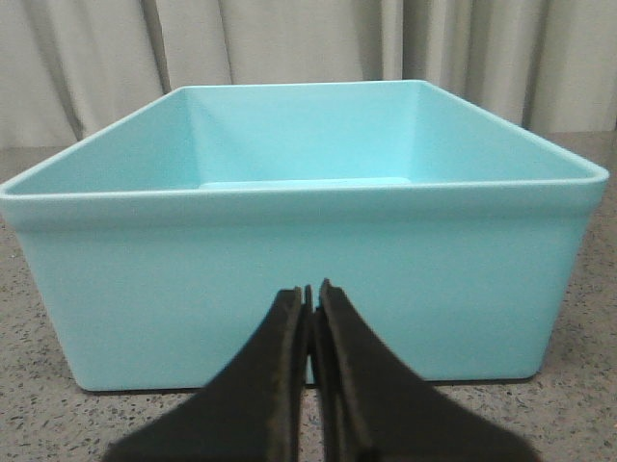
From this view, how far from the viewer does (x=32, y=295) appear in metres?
0.31

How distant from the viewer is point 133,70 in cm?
63.8

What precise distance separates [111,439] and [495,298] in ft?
0.56

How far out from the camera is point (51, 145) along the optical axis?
2.247ft

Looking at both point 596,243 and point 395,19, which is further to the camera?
point 395,19

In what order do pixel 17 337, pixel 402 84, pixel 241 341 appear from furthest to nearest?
pixel 402 84, pixel 17 337, pixel 241 341

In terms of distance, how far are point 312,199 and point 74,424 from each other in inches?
5.74

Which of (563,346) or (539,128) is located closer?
(563,346)

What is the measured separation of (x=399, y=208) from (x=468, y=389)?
100 millimetres

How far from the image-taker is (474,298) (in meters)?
0.20

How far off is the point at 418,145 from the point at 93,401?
345 millimetres

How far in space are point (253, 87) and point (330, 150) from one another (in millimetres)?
99

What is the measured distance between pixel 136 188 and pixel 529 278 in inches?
9.30

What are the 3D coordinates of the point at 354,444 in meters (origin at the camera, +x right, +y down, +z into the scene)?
(0.006, 0.031, 0.062)

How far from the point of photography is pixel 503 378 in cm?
22.2

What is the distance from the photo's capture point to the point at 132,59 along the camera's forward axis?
0.63 m

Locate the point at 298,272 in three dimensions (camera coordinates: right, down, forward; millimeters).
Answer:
(-4, 26, 192)

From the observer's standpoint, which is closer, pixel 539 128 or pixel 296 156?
pixel 296 156

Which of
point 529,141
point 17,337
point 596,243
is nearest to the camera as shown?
point 529,141

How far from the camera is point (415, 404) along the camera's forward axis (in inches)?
2.61

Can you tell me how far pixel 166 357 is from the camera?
0.694 feet

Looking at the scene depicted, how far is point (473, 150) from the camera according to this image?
1.038 ft

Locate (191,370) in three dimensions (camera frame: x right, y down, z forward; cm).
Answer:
(-5.3, 7.3, 21.6)
